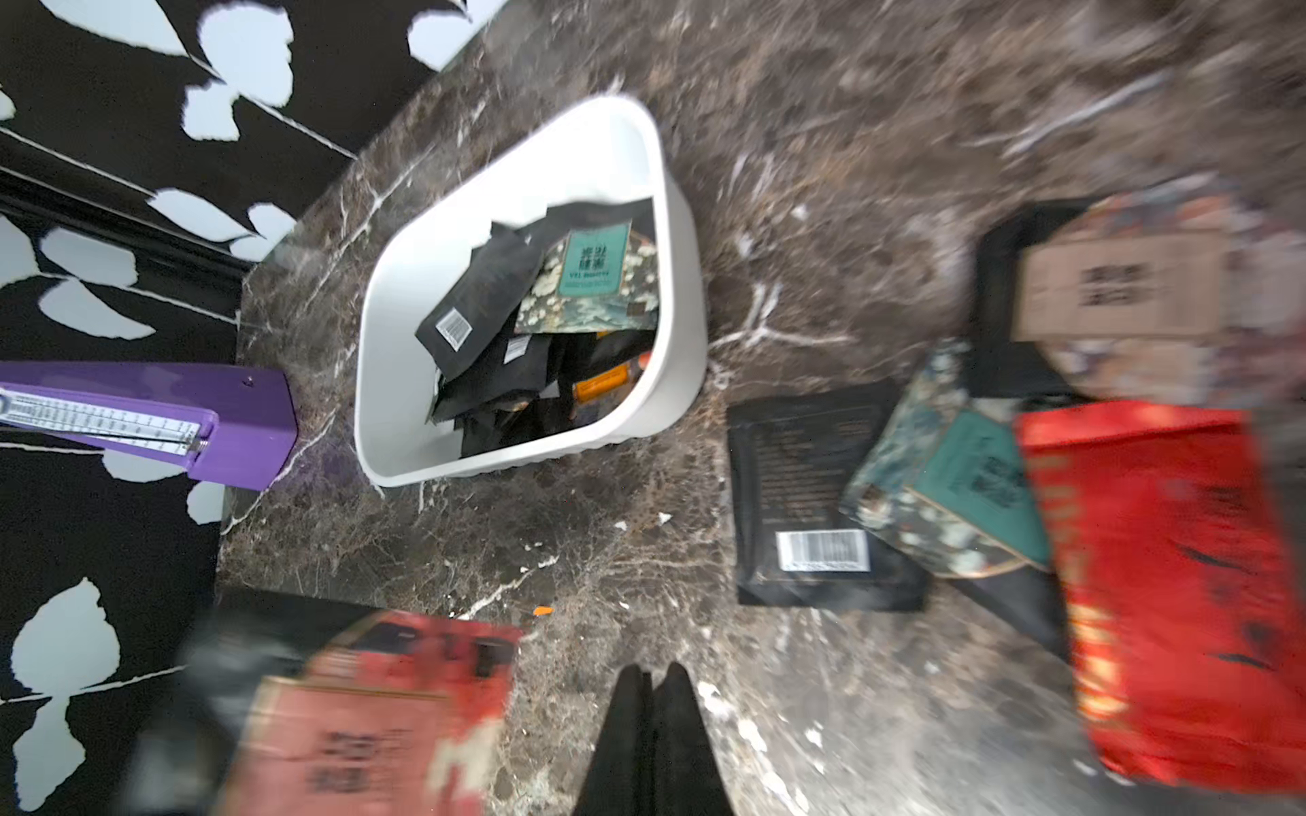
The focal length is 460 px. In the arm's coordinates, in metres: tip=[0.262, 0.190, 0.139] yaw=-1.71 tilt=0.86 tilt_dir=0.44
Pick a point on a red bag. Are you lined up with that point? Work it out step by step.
Red bag: pixel (1145, 477)
Where the gripper would land if lowered vertically: (806, 602)
Offset right in the image ≈ 0.112 m
Offset up in the image ≈ 0.045 m
Image right, in the arm's axes = (cos(yaw), sin(yaw)) = (cos(-1.71), sin(-1.71)) = (-0.139, -0.990)
Image up, in the arm's axes = (-sin(yaw), cos(yaw)) = (0.990, -0.139)
Move = offset right × image right + offset up × image up = 0.112 × (-0.139, -0.990) + 0.045 × (0.990, -0.139) = (0.029, -0.117) m
Goal = tip + move = (0.262, 0.190) + (0.029, -0.117) = (0.291, 0.073) m
Distance to move = √(0.029² + (-0.117)²) = 0.121 m
Lined up (within 0.02 m)? 0.121 ≥ 0.02, so no
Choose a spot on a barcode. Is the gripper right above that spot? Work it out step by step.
Barcode: pixel (813, 551)
Where the gripper would land if lowered vertically: (806, 602)
Offset right in the image ≈ 0.005 m
Offset up in the image ≈ 0.021 m
Image right, in the arm's axes = (cos(yaw), sin(yaw)) = (cos(-1.71), sin(-1.71)) = (-0.139, -0.990)
Image up, in the arm's axes = (-sin(yaw), cos(yaw)) = (0.990, -0.139)
Move = offset right × image right + offset up × image up = 0.005 × (-0.139, -0.990) + 0.021 × (0.990, -0.139) = (0.020, -0.008) m
Goal = tip + move = (0.262, 0.190) + (0.020, -0.008) = (0.282, 0.182) m
Distance to move = √(0.020² + (-0.008)²) = 0.022 m
Lined up (within 0.02 m)? 0.022 ≥ 0.02, so no
